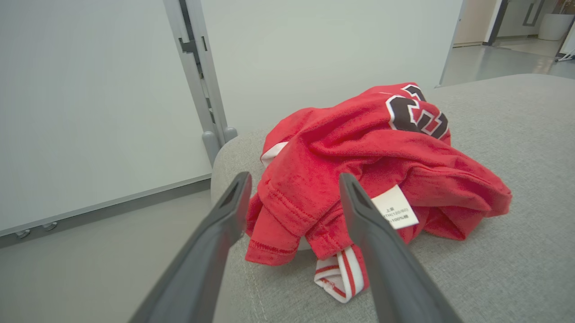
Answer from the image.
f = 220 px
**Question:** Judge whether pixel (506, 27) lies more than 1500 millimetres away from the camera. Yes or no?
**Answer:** Yes.

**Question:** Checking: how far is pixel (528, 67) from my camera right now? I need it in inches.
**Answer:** ~79.8 inches.

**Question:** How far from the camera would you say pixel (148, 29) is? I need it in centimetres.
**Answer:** ~52.5 centimetres.

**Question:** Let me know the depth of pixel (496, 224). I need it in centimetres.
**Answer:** ~20.5 centimetres.

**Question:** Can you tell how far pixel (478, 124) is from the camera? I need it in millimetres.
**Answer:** ~358 millimetres.

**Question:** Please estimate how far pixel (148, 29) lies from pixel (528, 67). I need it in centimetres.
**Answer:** ~314.8 centimetres.

